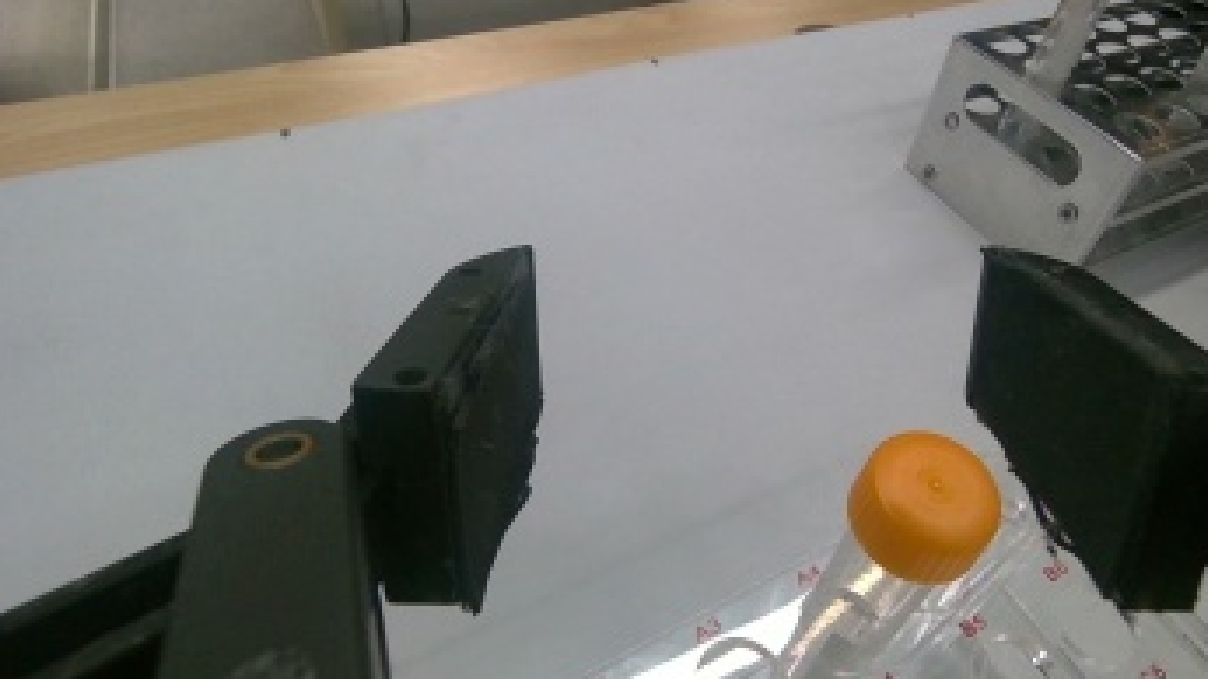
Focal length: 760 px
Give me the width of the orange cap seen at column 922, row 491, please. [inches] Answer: That'd be about 0.8 inches.
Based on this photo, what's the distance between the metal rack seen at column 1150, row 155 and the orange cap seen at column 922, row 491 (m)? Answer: I'd say 0.233 metres.
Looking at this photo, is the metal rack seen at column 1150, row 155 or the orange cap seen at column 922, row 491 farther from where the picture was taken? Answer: The metal rack is further away.
